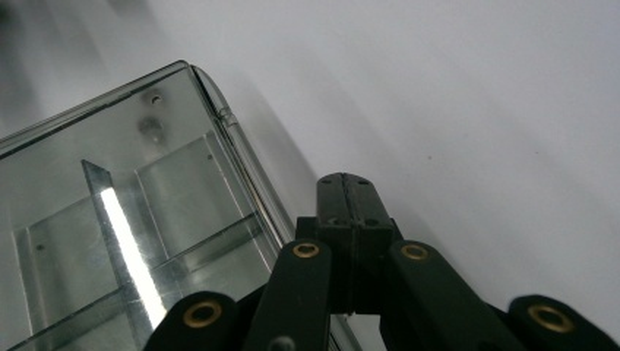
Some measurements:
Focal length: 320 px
Which is closest to the camera between the spot at (x=546, y=47) and the box near (x=148, y=220)?
Answer:
the box near (x=148, y=220)
Which is closest to the camera between the spot at (x=610, y=148) and the spot at (x=19, y=57)?
Answer:
the spot at (x=610, y=148)
Which is closest to the camera between the spot at (x=407, y=63) and the spot at (x=242, y=230)?
Answer:
the spot at (x=242, y=230)
Tell me the distance from the camera to the spot at (x=559, y=81). A rough figure will do.
Answer:
16 centimeters
Is the spot at (x=603, y=117) nearer than 8.3 centimeters to the camera or not? Write 1 for yes and 0 for no.
Answer:
0
